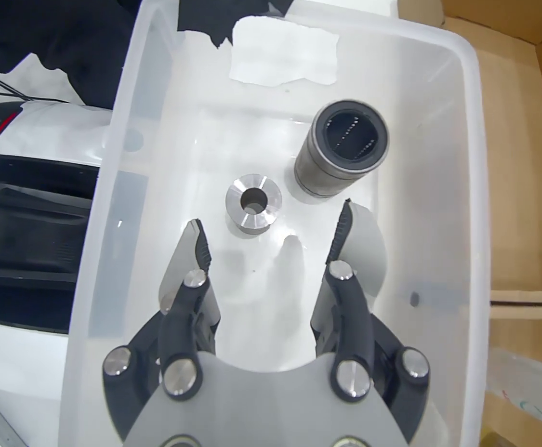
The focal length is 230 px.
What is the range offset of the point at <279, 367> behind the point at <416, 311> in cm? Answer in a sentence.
The point at <279, 367> is 5 centimeters farther back.

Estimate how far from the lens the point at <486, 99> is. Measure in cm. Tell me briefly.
22 centimeters, roughly.

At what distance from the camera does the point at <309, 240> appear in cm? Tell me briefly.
Close to 20 centimeters.

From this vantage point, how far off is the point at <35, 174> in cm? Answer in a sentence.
It's 45 centimeters away.

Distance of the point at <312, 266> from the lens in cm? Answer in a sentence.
It's roughly 20 centimeters from the lens.

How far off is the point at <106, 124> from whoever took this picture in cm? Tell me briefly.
Approximately 44 centimeters.

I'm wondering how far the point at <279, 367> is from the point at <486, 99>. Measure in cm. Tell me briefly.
35 centimeters or so.

